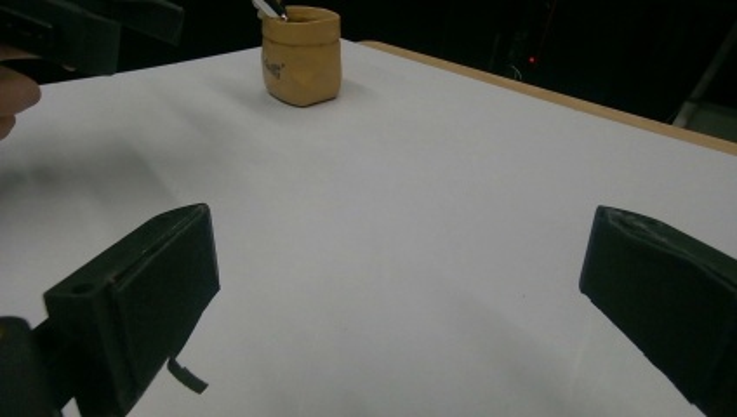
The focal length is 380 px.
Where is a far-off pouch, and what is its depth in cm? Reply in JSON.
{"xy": [301, 56], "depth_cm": 34.2}
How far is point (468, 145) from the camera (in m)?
0.32
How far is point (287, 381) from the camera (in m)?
0.15
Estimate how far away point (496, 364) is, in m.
0.16
